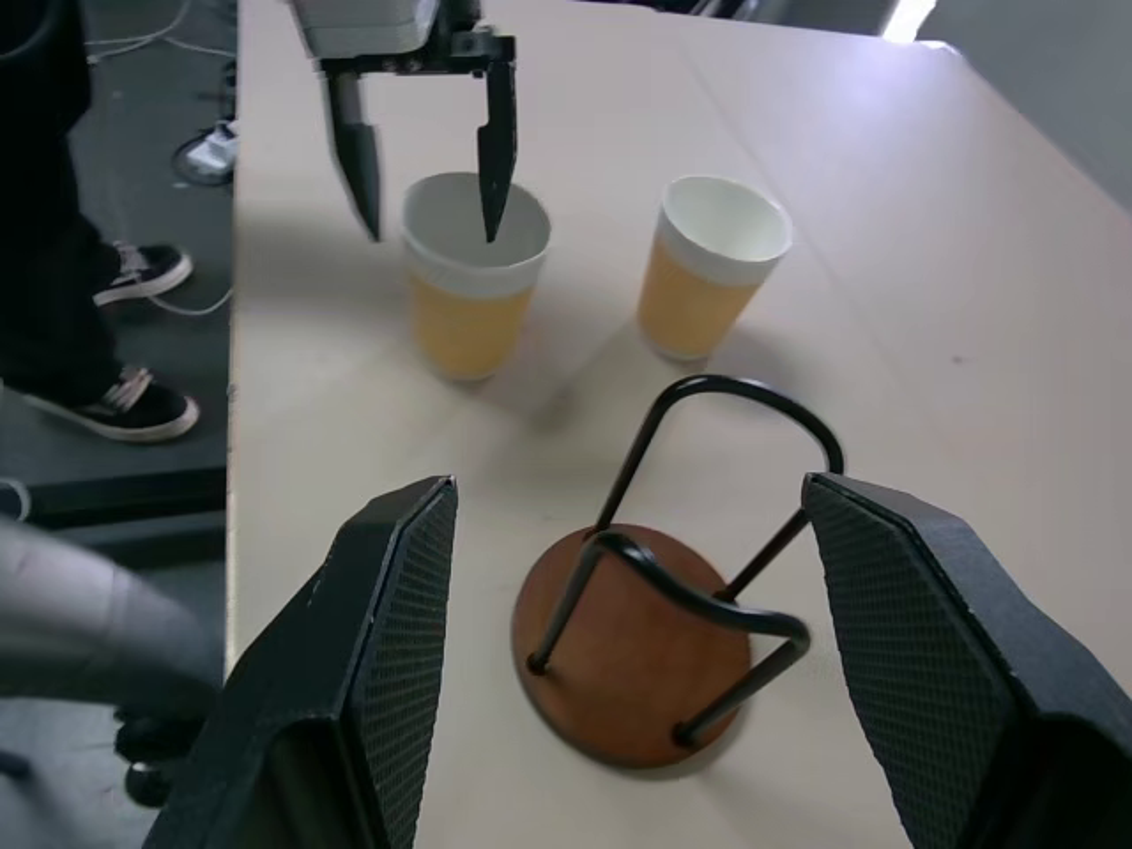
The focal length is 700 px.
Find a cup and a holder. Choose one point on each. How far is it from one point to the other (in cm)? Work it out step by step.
Cup: pixel (473, 283), depth ≈ 31.5 cm
Holder: pixel (655, 653), depth ≈ 29.8 cm
Difference across the image ≈ 18.0 cm
Depth difference = 31.5 - 29.8 = 1.7 cm
Total distance = sqrt(difference across the image^2 + depth difference^2) = sqrt(18.0^2 + 1.7^2) = 18.1 cm
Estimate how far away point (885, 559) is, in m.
0.08
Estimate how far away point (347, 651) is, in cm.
6.3
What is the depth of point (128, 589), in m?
0.50
